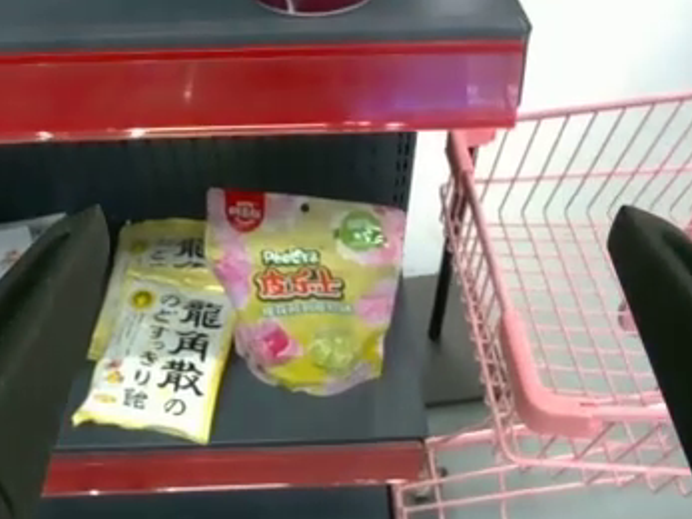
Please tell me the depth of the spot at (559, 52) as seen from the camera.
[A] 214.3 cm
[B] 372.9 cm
[A] 214.3 cm
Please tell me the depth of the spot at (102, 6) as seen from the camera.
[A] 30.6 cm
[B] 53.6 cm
[A] 30.6 cm
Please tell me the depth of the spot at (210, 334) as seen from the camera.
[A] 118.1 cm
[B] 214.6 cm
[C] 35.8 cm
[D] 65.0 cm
[D] 65.0 cm
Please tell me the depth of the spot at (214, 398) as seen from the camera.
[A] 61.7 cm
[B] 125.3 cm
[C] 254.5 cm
[A] 61.7 cm
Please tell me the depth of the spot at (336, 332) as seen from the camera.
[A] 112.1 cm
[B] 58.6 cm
[B] 58.6 cm
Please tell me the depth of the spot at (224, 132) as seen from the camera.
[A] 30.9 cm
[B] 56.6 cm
[A] 30.9 cm
